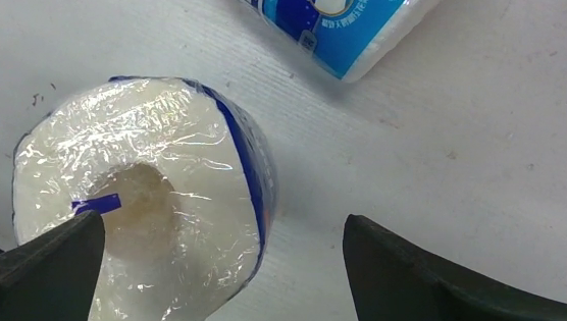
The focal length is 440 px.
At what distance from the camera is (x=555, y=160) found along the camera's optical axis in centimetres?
27.1

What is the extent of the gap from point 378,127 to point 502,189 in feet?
0.26

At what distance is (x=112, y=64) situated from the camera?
0.28 m

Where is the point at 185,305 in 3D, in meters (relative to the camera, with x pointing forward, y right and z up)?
(0.169, -0.039, -0.057)

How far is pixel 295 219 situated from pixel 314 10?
13.6 centimetres

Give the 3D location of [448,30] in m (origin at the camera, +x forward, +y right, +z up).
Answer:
(0.269, 0.094, 0.076)

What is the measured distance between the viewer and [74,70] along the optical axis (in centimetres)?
28.0

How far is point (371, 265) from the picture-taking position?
12.1 cm

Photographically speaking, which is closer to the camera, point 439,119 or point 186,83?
point 186,83

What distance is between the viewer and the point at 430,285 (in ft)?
0.29

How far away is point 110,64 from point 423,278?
25.0cm

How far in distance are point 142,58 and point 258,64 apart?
76mm

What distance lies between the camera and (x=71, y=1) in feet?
0.91

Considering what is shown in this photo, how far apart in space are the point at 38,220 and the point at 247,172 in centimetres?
8.8

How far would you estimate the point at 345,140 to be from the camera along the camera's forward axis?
275mm

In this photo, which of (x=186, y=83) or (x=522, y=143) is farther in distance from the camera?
(x=522, y=143)

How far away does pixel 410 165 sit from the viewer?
0.901 ft

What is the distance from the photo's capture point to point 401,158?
27.5 cm

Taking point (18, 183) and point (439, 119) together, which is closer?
point (18, 183)

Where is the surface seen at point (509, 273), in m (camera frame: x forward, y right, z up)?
(0.276, 0.132, -0.067)

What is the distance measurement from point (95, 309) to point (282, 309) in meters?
0.14
